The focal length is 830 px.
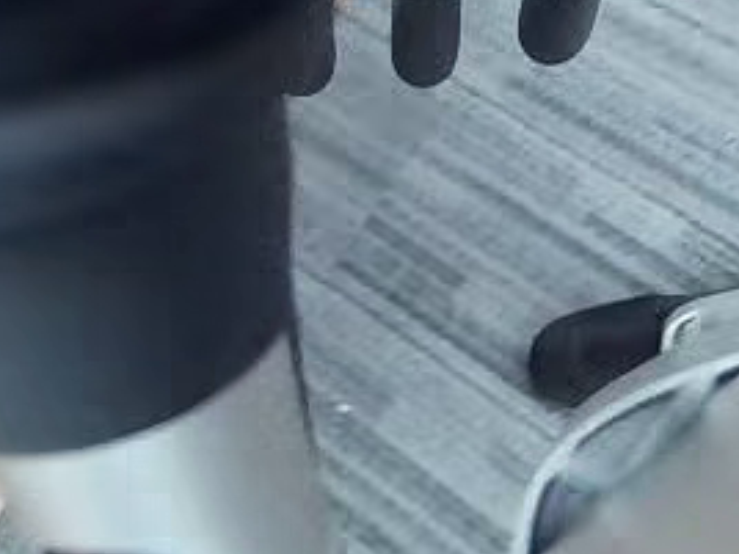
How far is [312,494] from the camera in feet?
0.247

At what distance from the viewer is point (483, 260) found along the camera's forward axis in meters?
0.611

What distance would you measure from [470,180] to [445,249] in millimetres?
54

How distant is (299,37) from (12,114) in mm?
25

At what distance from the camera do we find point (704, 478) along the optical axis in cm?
15.4

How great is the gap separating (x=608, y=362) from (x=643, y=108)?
19.5cm

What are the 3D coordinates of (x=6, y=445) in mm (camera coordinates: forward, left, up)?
(62, 27, -13)

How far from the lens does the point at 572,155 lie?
1.986 feet

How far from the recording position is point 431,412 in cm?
60.9

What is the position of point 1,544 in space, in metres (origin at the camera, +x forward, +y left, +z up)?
(0.660, 0.294, -0.213)

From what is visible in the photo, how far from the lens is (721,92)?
58.9cm

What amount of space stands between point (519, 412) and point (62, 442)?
0.557 meters

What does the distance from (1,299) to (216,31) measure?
0.92 inches

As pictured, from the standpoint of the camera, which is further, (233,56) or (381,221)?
(381,221)

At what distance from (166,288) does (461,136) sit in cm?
57.7

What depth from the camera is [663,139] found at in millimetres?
594

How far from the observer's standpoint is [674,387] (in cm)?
21.2

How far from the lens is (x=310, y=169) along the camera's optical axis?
0.642 metres

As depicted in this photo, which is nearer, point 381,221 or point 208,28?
point 208,28

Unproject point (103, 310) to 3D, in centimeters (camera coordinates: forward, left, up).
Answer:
(5.9, 1.9, -0.2)
